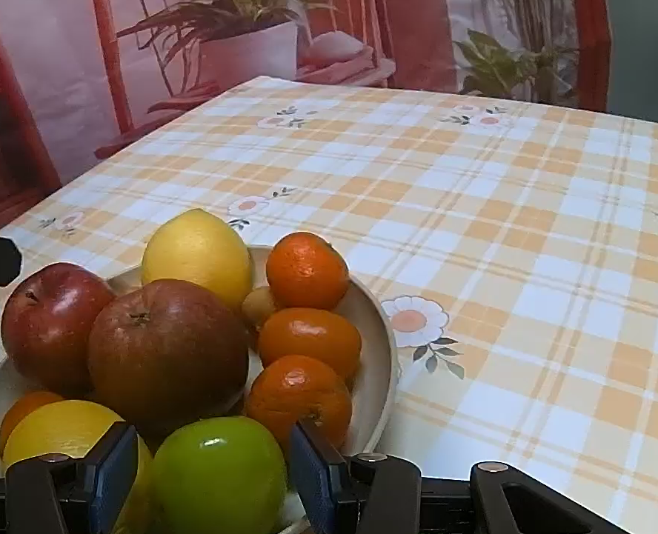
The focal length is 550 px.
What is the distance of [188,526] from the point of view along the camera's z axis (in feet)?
0.501

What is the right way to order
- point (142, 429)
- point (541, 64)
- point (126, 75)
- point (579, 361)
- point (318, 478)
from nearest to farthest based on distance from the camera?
point (318, 478)
point (142, 429)
point (579, 361)
point (126, 75)
point (541, 64)

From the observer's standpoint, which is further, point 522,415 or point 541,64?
point 541,64

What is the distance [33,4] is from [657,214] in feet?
2.312

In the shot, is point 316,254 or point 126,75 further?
point 126,75

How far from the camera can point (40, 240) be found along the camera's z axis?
41.8 cm

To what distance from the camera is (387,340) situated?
0.220 meters

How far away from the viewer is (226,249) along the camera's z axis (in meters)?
0.256

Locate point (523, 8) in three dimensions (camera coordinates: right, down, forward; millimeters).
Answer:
(356, -443, 846)

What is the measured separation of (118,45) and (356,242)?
512 millimetres

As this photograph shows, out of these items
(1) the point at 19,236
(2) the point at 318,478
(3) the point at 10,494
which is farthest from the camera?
(1) the point at 19,236

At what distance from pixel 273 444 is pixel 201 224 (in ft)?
0.422

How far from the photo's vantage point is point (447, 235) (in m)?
0.327

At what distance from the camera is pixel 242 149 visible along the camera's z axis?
1.619 feet

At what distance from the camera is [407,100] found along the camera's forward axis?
539mm

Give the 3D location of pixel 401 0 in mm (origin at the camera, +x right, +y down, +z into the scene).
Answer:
(127, -405, 774)

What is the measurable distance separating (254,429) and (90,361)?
0.260 feet

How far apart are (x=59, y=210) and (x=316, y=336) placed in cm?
35.0

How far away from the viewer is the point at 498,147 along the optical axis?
419mm

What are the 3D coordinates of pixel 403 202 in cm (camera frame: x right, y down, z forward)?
(5.1, -4.3, 36.8)

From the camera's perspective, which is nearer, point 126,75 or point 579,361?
point 579,361

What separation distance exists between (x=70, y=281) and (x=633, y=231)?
31.6 centimetres

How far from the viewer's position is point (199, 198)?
0.422 m
